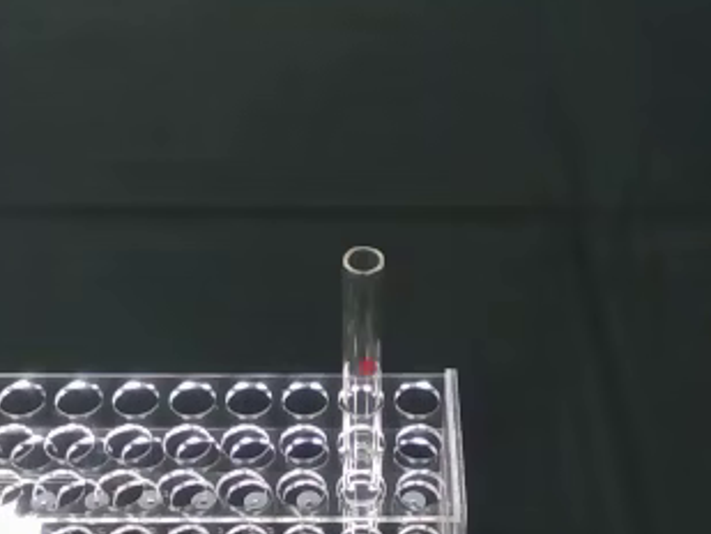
Can you measure pixel (194,489) to pixel (627,314) (cm)? A rough figure will do. Spell it out.
Answer: Twenty-seven centimetres
So which is further, pixel (627,314) or pixel (182,31)?
Answer: Pixel (182,31)
How far off is pixel (615,454) from whoever took this picture (cm)? A rough figure will do. Spell it out.
Answer: Sixty-seven centimetres
Please tell me the depth of pixel (106,327) as seen from the camera. Answer in cm. A rough figure will do. Spell it out.
Answer: Seventy-three centimetres
Which is at less depth: pixel (194,489) or pixel (40,270)?
Answer: Pixel (194,489)
